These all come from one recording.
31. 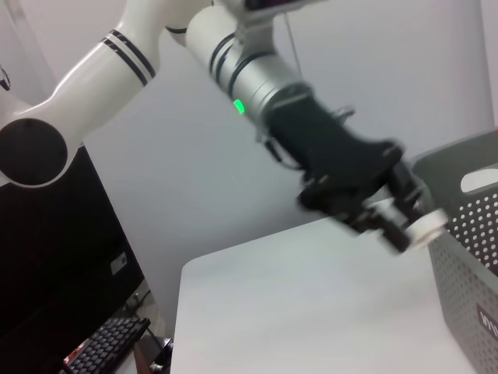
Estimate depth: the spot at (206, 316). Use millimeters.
695 millimetres
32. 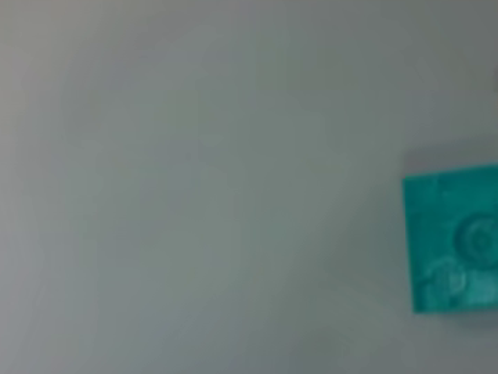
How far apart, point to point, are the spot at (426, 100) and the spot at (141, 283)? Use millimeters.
88 millimetres
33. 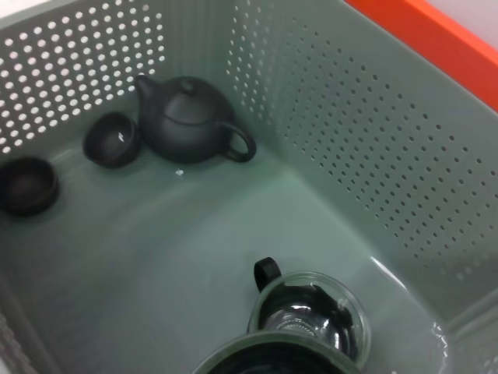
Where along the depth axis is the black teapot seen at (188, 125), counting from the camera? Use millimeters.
401 millimetres
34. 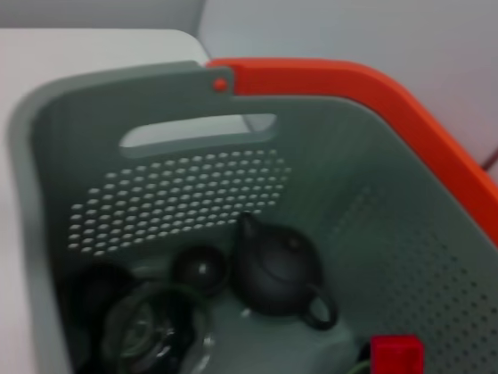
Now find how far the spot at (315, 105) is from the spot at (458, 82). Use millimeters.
103 millimetres
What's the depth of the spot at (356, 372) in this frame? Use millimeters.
414 millimetres
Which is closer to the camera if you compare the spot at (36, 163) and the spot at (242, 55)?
the spot at (36, 163)
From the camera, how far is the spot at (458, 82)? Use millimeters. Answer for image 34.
388 millimetres
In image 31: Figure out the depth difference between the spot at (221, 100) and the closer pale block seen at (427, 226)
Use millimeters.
428 millimetres
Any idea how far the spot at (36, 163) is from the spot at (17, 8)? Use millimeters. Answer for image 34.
432 millimetres
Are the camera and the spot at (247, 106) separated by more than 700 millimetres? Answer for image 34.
no
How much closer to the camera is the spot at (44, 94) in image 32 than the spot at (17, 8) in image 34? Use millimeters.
387 millimetres
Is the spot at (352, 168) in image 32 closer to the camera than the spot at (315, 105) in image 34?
yes
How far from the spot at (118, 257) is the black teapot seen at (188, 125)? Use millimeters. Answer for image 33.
122 millimetres
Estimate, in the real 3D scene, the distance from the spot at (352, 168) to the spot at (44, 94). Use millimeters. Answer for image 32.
94 millimetres
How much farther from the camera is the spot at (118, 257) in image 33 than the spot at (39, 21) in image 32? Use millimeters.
117 millimetres
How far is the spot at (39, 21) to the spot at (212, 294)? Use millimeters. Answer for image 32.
97 millimetres
